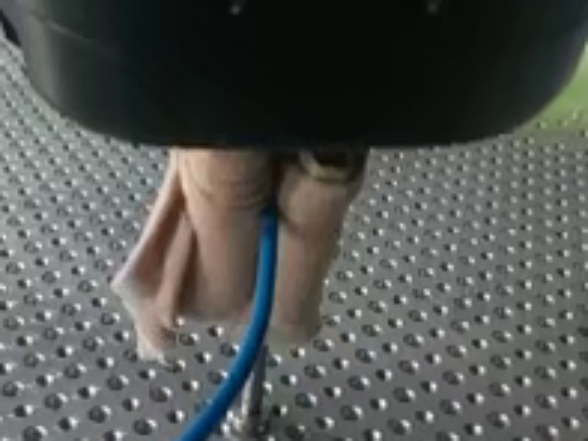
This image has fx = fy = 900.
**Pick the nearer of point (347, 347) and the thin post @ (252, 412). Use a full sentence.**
In the comparison between point (347, 347) and the thin post @ (252, 412), the closer to the camera is the thin post @ (252, 412).

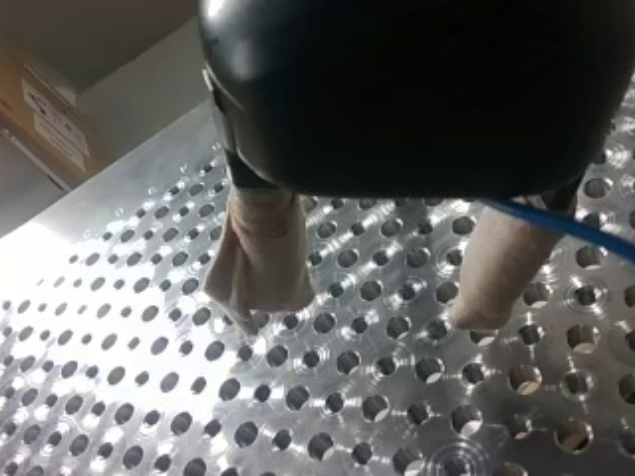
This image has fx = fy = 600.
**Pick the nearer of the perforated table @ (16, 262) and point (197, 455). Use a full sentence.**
In the comparison between the perforated table @ (16, 262) and point (197, 455), the closer to the camera is point (197, 455).

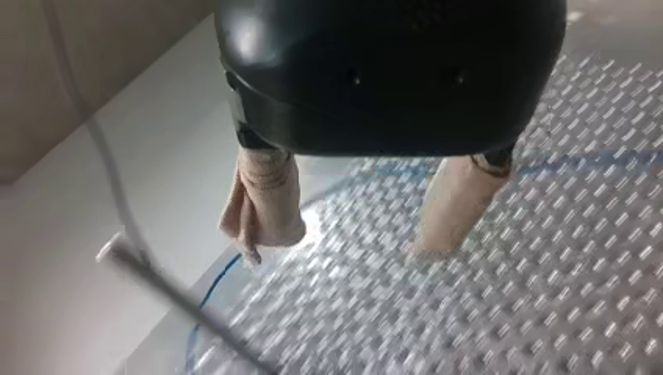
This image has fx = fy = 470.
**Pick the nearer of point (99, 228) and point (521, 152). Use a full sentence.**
In the comparison between point (99, 228) and point (521, 152), the closer to the camera is point (521, 152).

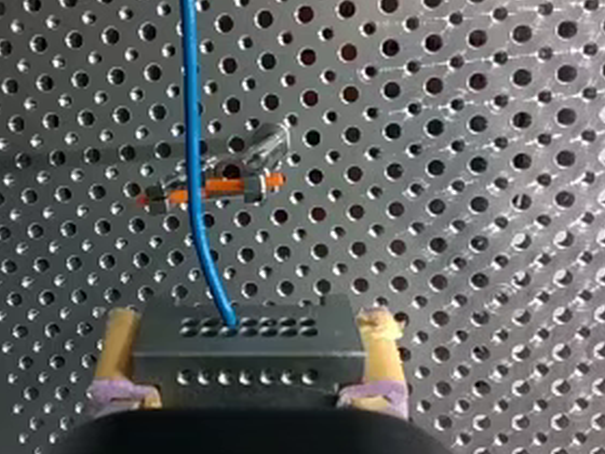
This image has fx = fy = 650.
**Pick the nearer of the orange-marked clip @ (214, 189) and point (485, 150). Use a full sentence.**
In the comparison between the orange-marked clip @ (214, 189) and point (485, 150), the closer to the camera is the orange-marked clip @ (214, 189).

